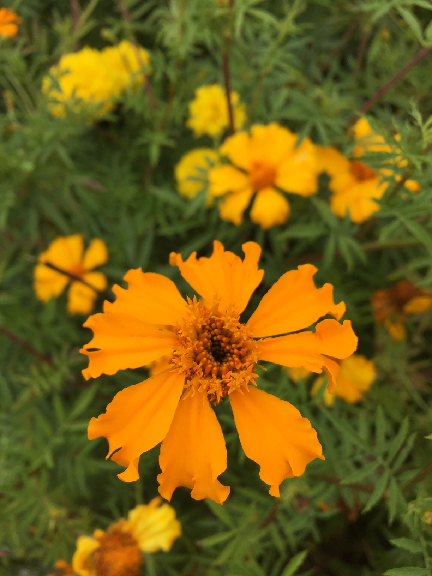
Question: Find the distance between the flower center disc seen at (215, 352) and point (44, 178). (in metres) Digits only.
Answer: 0.105

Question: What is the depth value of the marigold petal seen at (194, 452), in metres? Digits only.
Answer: 0.112

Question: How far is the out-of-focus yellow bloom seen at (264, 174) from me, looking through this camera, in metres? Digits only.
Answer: 0.188

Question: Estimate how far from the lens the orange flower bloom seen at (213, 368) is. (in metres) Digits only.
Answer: 0.117

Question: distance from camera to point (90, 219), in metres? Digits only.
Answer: 0.207

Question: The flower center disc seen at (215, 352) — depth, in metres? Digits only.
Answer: 0.120

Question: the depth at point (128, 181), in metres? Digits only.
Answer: 0.213

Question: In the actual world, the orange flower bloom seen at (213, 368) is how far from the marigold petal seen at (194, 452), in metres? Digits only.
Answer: 0.016

